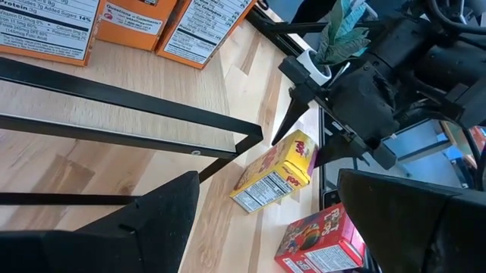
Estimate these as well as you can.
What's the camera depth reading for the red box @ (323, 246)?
around 310 mm
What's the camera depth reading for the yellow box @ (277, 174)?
around 308 mm
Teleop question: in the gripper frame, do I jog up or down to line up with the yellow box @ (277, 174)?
down
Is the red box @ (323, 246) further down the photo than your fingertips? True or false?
true
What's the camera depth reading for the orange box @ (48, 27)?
around 127 mm
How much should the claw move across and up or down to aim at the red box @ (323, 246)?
89 mm to the right, 179 mm down
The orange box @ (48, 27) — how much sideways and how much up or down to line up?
113 mm to the left, 67 mm up
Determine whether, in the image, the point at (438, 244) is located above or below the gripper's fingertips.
below
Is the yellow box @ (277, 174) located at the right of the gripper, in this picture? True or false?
true
